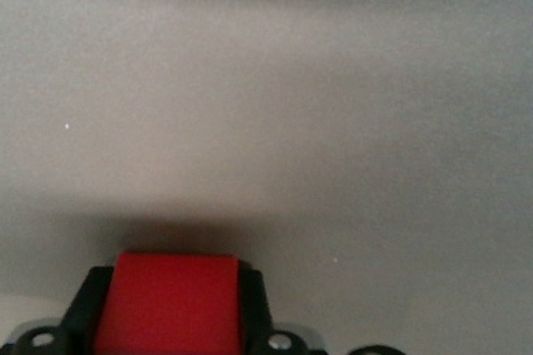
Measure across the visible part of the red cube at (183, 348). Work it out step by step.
Actual span ≈ 3.5 cm
Endpoints: (92, 345), (240, 350)
Span in pixels = √((240 − 92)² + (350 − 345)²) = 148 px
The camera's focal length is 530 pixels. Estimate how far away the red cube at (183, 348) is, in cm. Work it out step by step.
Distance from the camera = focal length × actual span / span in pixels = 530 × 3.5 / 148 = 12.5 cm
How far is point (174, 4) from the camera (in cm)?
12.6
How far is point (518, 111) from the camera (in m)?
0.13
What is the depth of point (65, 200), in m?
0.15
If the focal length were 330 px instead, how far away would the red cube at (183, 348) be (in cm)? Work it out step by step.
Distance from the camera = focal length × actual span / span in pixels = 330 × 3.5 / 148 = 7.8 cm
